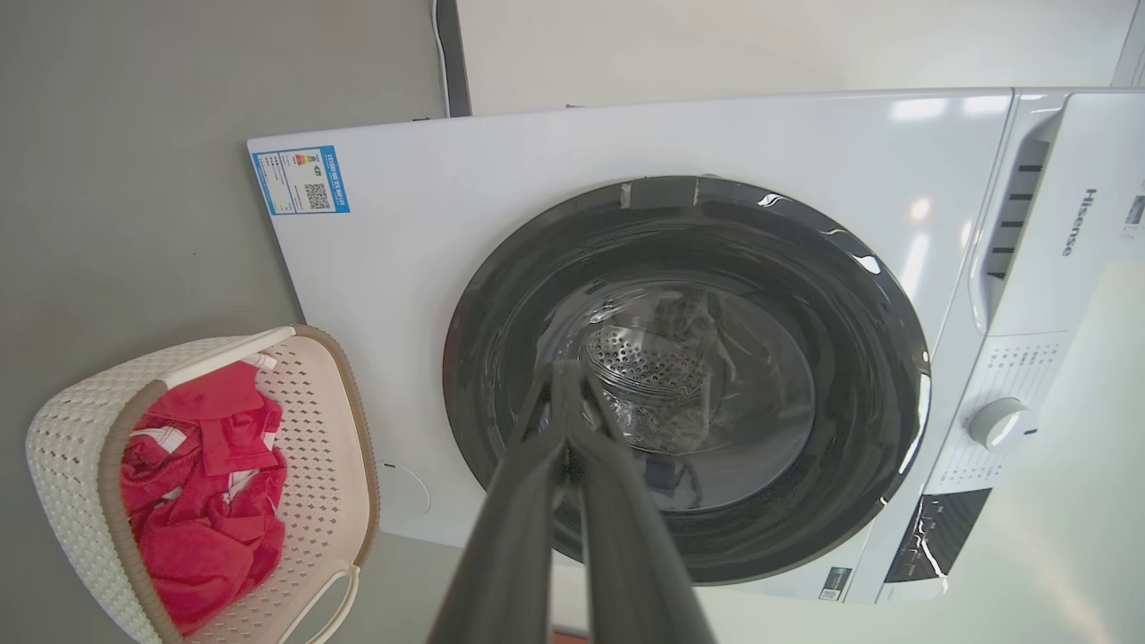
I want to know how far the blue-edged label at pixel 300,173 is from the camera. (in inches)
19.5 inches
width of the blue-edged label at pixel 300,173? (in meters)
0.072 meters
